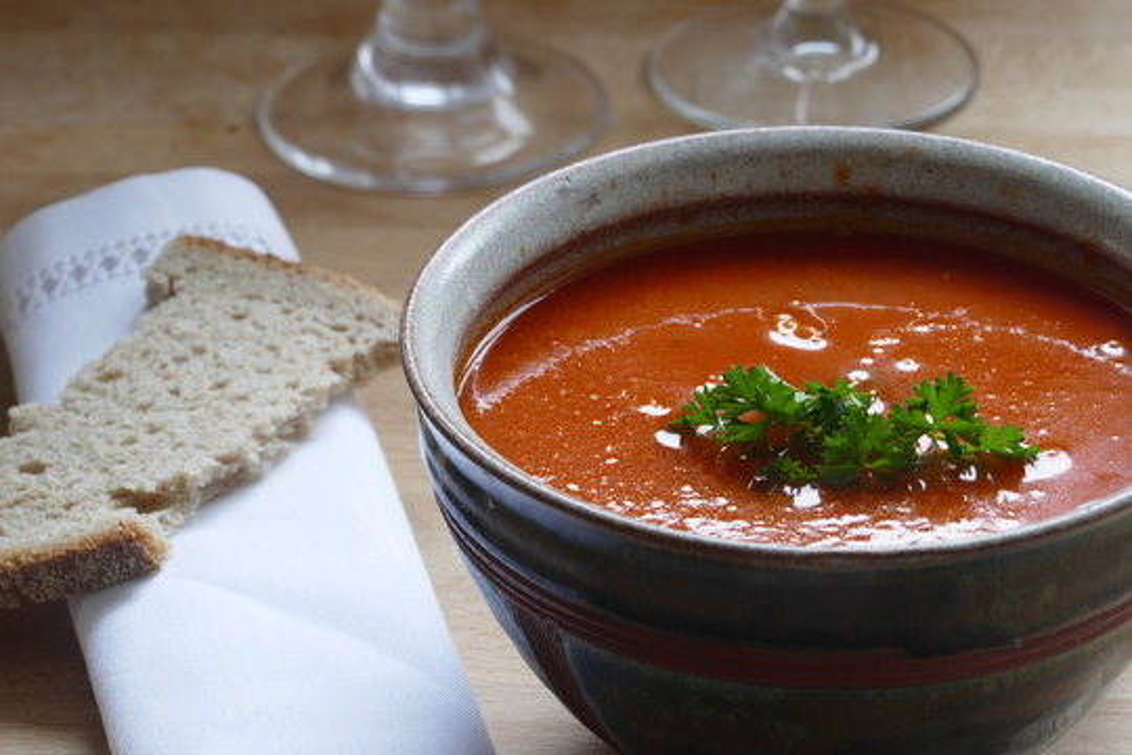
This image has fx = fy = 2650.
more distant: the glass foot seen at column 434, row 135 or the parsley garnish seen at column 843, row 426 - the glass foot
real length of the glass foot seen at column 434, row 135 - 75 millimetres
